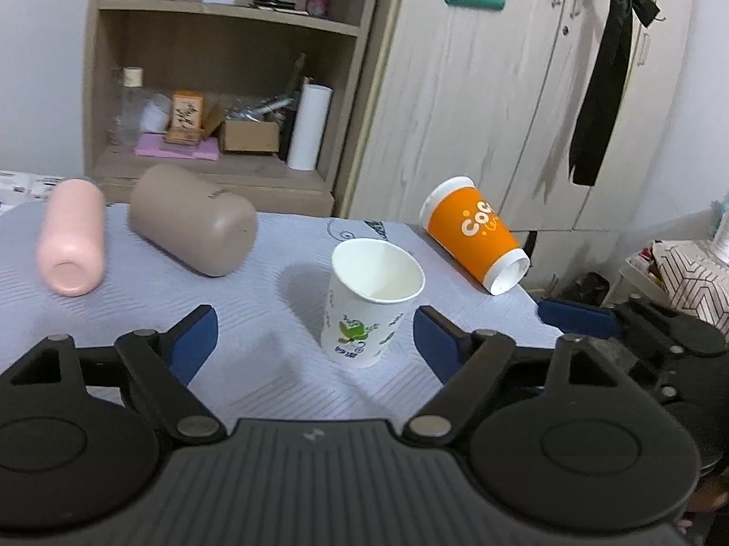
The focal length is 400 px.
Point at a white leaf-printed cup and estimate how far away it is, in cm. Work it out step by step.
Position in the image: (375, 283)
Edge pixels: (364, 367), (382, 240)
Size in the image = √((382 - 364)² + (367 - 240)²) = 128 px
True size ≈ 9.8 cm
Distance from the camera = focal length · true size / size in the image = 400 · 9.8 / 128 = 30.6 cm
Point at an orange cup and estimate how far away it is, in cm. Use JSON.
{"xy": [458, 216], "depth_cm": 44.0}
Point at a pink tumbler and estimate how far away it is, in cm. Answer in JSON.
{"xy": [72, 259], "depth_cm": 25.8}
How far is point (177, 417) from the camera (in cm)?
6.2
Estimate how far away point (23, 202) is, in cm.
72.5
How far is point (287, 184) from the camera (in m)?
0.77
